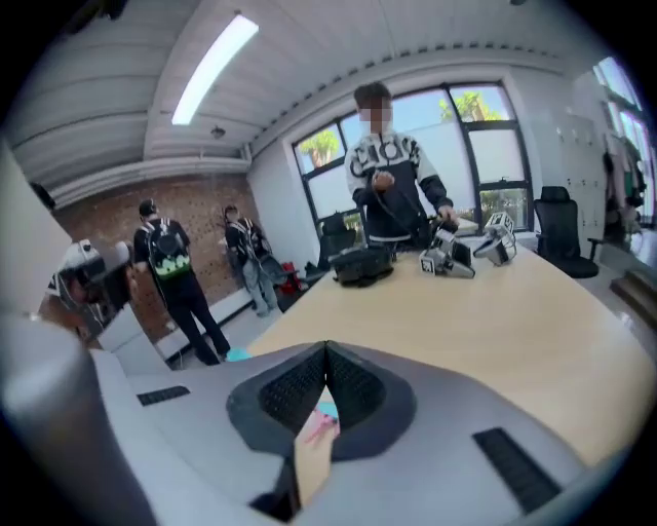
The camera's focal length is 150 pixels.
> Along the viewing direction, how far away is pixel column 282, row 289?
280.4 centimeters
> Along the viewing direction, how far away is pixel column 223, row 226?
234.5 centimeters
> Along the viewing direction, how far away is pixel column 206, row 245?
209.6 centimeters
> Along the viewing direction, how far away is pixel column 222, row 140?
182.4 centimeters
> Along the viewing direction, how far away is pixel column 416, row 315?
37.1 centimeters
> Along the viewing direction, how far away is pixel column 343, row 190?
238.3 centimeters
